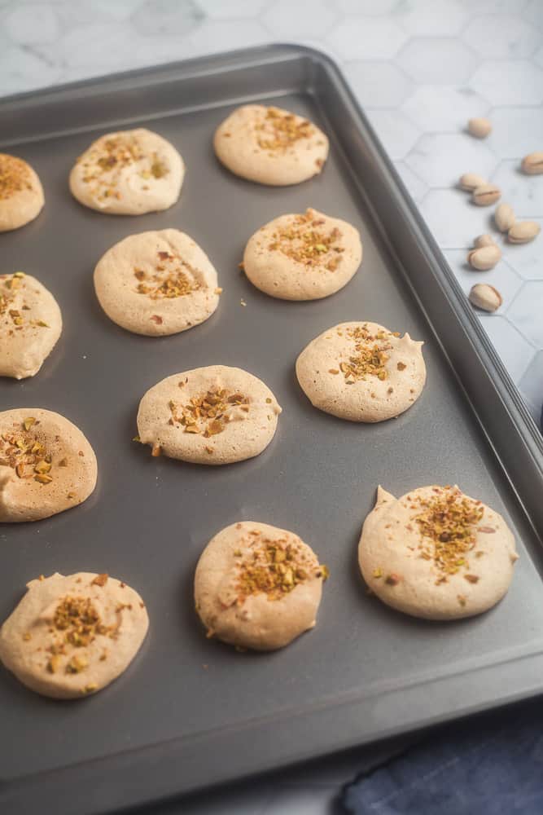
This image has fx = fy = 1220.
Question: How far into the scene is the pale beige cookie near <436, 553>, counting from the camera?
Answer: Estimated at 53.4 centimeters.

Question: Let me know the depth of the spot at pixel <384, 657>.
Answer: Maybe 51.6 centimeters.

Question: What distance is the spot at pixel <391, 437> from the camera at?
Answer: Roughly 57.8 centimeters.

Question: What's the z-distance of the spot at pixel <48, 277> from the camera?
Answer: Around 63.7 centimeters.

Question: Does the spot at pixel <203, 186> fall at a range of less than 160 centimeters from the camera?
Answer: yes

